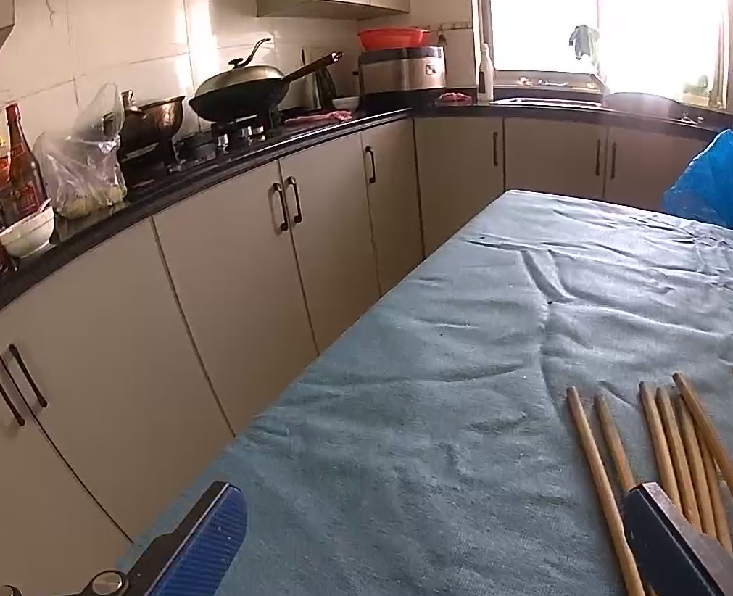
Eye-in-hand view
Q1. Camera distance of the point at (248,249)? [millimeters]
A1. Around 1063 mm

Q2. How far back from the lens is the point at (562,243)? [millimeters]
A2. Around 467 mm

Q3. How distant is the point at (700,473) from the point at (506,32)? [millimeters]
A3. Around 2254 mm

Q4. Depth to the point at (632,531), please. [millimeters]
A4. Around 85 mm

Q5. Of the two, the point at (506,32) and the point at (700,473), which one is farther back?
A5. The point at (506,32)

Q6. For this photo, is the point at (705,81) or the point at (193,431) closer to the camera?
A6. The point at (193,431)

